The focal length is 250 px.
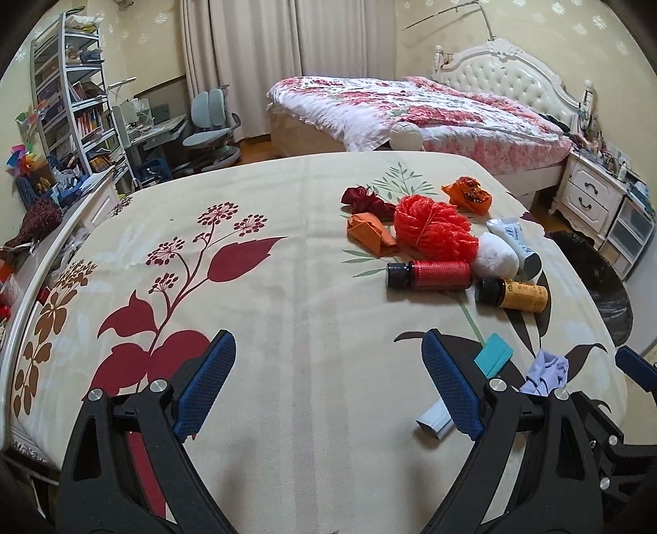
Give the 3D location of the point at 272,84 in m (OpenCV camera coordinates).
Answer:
(-0.617, -1.951, 2.186)

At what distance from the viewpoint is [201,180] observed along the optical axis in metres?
0.396

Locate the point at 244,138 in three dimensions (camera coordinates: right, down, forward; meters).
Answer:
(-0.970, -1.439, 2.512)

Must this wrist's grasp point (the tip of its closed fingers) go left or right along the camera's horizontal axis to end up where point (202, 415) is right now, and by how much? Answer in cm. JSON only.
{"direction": "left", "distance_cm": 4.6}

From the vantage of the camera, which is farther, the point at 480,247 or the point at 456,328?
the point at 480,247

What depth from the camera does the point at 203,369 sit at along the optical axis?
0.082 m

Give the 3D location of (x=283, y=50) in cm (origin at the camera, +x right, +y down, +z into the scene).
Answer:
(-48.9, -228.3, 194.4)

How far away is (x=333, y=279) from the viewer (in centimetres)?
21.0

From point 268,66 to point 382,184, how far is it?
8.892 ft

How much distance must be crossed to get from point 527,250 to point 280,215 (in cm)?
26.3

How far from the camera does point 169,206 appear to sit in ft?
1.112

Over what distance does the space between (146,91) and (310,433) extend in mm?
3117

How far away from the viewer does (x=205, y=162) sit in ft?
6.850

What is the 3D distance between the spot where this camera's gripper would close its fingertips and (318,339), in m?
0.045

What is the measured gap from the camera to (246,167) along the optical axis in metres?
0.414

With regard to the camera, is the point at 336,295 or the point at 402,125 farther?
the point at 402,125

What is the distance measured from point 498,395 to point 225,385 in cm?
15.6

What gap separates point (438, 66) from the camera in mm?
2072

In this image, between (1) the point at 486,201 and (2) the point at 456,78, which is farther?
(2) the point at 456,78

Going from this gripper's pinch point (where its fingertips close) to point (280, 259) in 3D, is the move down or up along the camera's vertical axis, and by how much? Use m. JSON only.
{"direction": "up", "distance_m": 0.040}

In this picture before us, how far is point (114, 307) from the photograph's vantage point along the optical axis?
196 millimetres

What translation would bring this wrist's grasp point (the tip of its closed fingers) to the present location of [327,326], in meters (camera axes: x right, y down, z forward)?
(-0.001, 0.009, 0.048)

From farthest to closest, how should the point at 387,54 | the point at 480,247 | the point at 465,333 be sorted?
the point at 387,54 → the point at 480,247 → the point at 465,333

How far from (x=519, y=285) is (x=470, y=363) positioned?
0.132 meters

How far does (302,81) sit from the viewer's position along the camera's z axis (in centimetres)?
156.0

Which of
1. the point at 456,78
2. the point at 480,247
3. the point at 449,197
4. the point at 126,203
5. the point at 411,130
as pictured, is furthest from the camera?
the point at 456,78

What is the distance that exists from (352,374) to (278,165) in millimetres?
359
